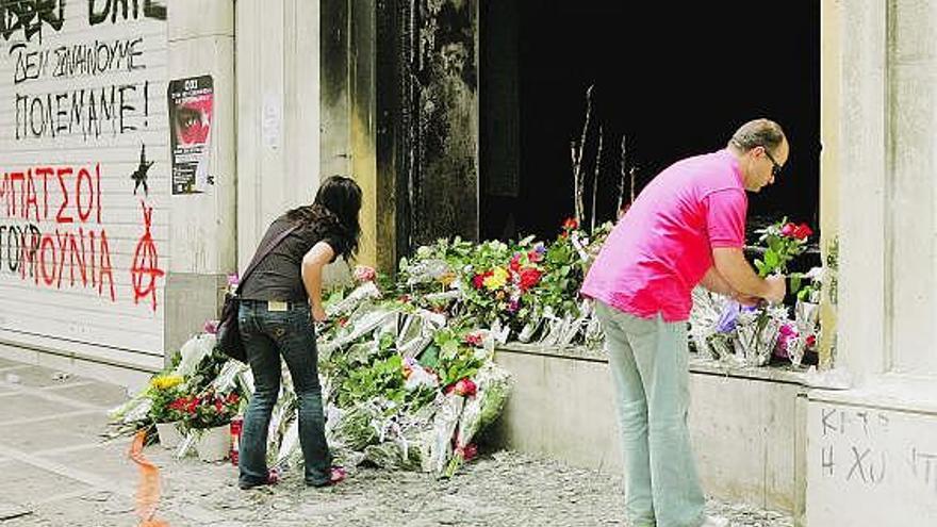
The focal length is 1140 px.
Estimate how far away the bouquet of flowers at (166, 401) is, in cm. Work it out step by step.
Opposite edges: (166, 373), (166, 422)
Actual span ≈ 32.3 cm
Span in the image = 422 - 373 = 49 px
Distance = focal length × actual span / span in the image = 1140 × 32.3 / 49 = 751.5 cm
